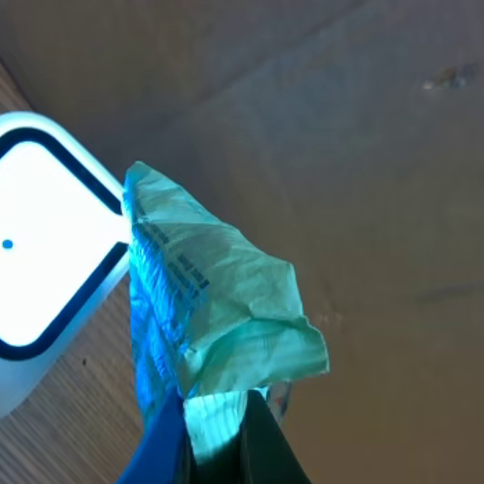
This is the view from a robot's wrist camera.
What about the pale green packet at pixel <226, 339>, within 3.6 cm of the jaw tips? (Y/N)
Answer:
Y
